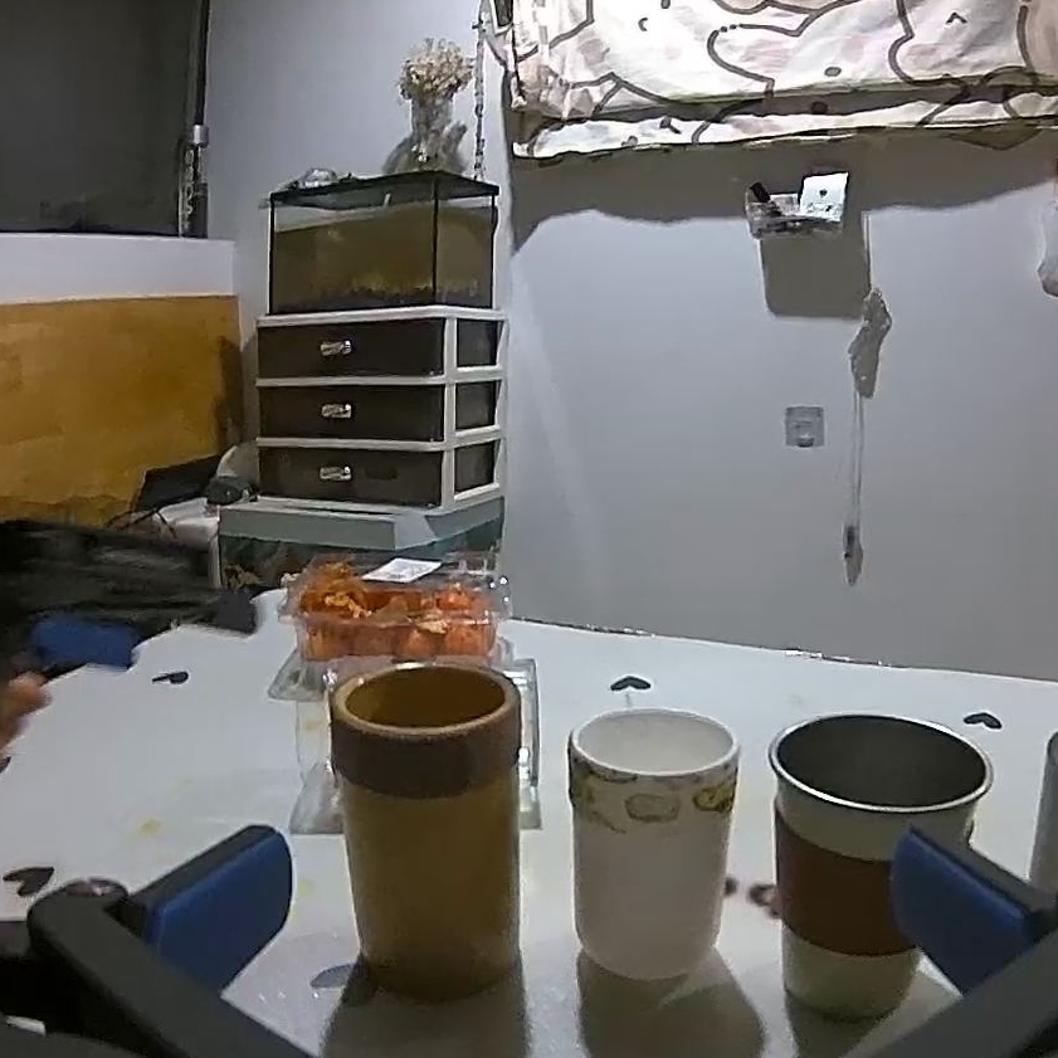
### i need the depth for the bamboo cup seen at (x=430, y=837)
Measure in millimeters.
327 mm

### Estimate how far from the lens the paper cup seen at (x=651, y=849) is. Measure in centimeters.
33.5 cm

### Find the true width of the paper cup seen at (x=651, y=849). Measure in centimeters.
6.0 cm

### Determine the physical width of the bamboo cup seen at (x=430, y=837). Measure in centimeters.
6.7 cm

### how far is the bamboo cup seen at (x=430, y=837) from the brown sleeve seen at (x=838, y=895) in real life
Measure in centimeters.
14.8 cm

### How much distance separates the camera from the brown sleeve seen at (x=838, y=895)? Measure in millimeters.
317 mm

